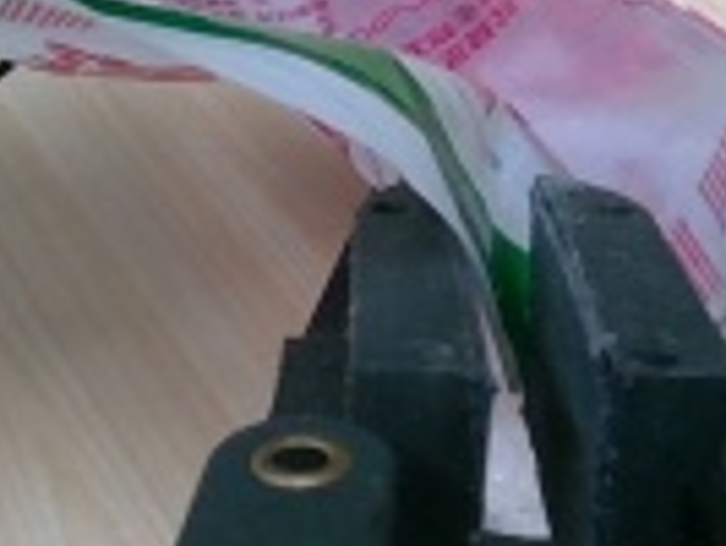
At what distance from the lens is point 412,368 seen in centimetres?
7.8

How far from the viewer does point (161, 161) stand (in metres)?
0.325

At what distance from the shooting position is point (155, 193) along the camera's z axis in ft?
1.046

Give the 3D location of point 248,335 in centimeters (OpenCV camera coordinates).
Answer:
(-2.7, 1.5, 28.7)

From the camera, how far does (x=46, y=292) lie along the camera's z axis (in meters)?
0.308

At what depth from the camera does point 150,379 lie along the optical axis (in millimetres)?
286

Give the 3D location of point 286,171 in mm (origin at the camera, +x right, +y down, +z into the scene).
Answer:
(-20, -27, 313)

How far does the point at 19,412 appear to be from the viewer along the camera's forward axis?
0.289 m

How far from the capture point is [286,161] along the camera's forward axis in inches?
12.42

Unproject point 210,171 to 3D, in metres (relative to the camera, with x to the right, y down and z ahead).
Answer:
(-0.041, -0.027, 0.319)

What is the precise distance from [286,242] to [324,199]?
16 millimetres

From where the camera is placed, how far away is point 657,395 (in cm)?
7.4

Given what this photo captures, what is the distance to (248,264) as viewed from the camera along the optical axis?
0.299 meters

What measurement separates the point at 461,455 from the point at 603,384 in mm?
11
